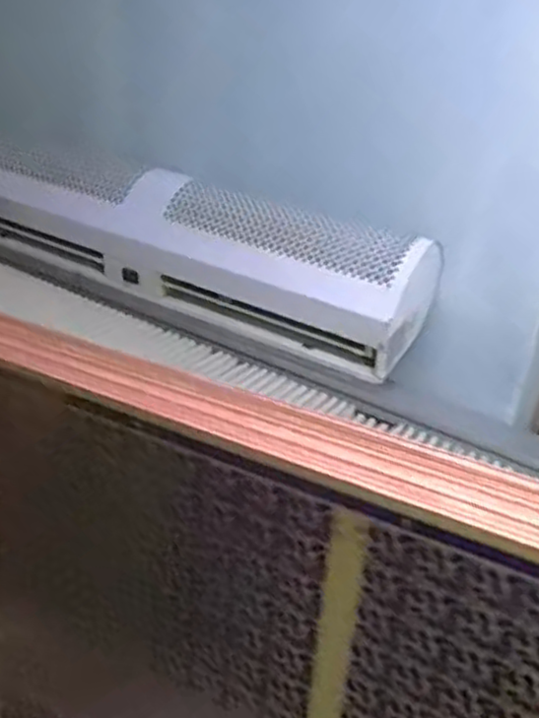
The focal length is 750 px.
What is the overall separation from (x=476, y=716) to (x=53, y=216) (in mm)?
1139

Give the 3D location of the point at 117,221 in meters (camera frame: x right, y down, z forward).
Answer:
(-0.250, -0.228, 1.218)

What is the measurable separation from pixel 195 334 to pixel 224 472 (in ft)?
3.08

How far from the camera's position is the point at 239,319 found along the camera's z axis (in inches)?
45.55

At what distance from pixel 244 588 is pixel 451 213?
39.92 inches

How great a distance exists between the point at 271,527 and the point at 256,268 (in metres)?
0.87

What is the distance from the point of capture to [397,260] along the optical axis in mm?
1035

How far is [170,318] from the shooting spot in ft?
3.99

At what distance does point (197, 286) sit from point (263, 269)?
0.425ft

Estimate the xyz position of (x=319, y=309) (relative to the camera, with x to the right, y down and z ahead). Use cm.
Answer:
(7.0, -7.1, 106.1)

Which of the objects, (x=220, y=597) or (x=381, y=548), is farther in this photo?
(x=220, y=597)

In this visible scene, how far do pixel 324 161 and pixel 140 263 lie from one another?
0.41 meters

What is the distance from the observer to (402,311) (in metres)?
1.03

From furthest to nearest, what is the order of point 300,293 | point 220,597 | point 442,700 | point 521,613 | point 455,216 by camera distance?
1. point 455,216
2. point 300,293
3. point 220,597
4. point 442,700
5. point 521,613

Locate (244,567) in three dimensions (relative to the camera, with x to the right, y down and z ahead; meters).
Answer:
(-0.009, 0.073, 0.270)

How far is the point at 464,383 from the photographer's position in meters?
1.19

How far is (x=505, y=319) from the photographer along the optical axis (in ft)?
3.76

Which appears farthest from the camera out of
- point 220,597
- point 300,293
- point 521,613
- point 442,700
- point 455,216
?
point 455,216

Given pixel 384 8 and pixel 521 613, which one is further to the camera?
pixel 384 8

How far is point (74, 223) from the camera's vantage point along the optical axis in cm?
123.3

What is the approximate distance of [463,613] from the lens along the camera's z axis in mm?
234

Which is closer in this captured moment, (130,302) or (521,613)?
(521,613)

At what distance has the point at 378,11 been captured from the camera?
1172 millimetres
